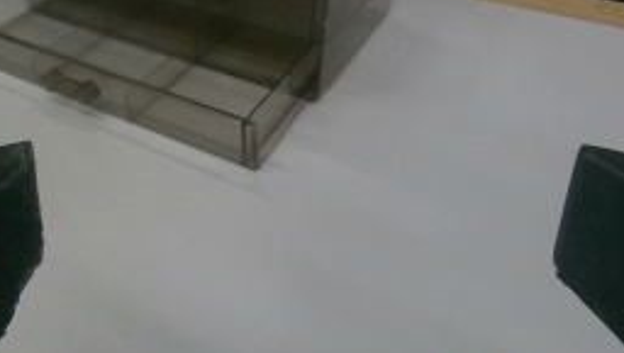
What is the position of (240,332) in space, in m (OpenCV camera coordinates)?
(-0.027, 0.058, 0.200)

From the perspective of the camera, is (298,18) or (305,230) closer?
(305,230)

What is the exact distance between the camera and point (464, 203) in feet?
0.846

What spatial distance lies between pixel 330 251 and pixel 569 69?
218 mm

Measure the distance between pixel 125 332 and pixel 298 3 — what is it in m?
0.177

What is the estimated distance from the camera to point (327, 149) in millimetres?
277

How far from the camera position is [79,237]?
22.2 centimetres

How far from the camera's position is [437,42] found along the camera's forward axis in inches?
14.38

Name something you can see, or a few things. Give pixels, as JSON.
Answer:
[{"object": "bottom drawer", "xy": [130, 71]}]

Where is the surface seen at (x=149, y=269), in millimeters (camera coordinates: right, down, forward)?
(-67, 38, 215)

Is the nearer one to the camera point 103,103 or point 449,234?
point 449,234

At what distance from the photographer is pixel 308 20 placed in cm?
27.4

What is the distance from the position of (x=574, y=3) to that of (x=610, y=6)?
30 mm

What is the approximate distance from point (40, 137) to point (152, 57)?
0.094 metres

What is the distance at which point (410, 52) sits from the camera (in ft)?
1.157

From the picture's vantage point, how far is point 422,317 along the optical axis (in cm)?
21.3

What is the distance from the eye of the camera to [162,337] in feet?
0.639

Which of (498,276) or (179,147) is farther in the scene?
(179,147)
